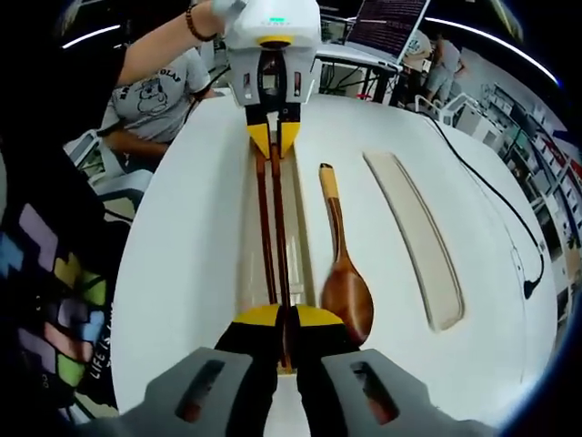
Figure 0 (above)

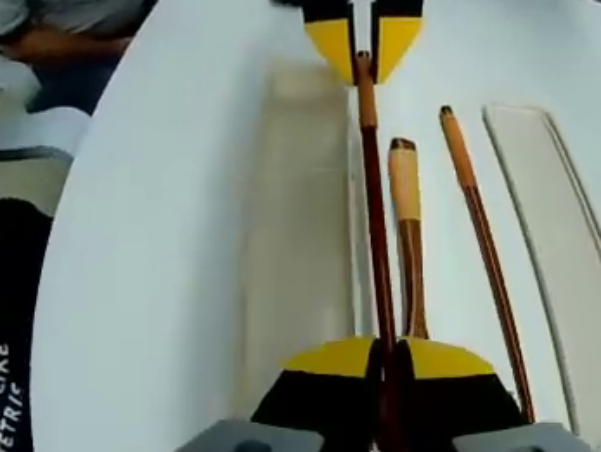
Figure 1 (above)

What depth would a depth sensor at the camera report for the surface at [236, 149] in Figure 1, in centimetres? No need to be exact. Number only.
21

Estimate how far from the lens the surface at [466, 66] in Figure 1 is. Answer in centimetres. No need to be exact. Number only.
23

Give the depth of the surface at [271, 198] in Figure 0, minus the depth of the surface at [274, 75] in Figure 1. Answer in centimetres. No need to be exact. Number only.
-6

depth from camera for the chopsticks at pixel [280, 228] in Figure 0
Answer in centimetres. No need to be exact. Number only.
16

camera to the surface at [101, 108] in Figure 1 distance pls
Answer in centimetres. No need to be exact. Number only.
23

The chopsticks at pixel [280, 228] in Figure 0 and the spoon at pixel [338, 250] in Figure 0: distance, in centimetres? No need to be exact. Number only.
5

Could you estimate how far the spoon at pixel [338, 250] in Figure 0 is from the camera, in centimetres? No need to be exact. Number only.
15

